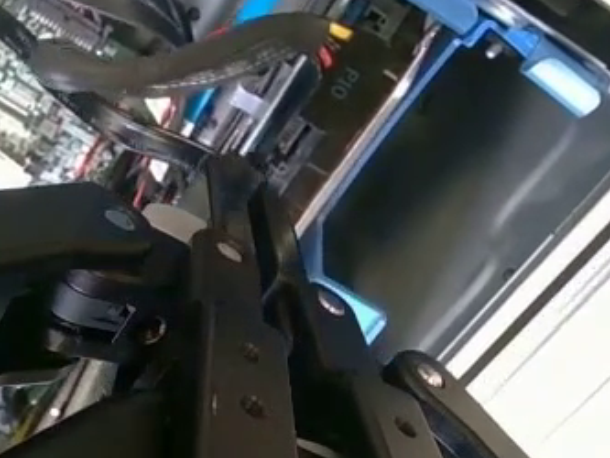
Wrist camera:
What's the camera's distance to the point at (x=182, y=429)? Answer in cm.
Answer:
8.1cm
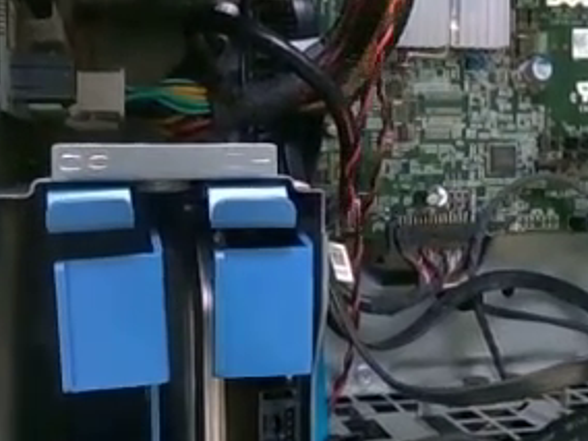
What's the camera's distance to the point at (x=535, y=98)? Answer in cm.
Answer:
32.6cm
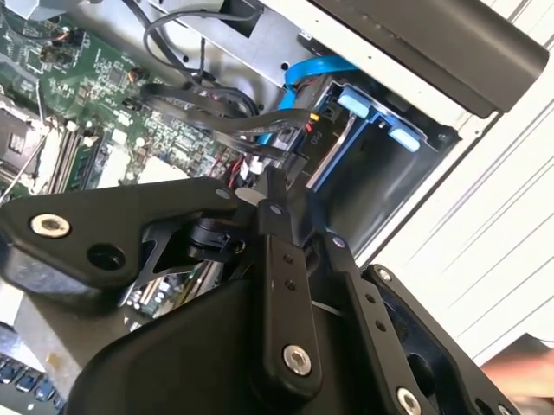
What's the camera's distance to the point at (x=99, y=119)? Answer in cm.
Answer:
34.3cm
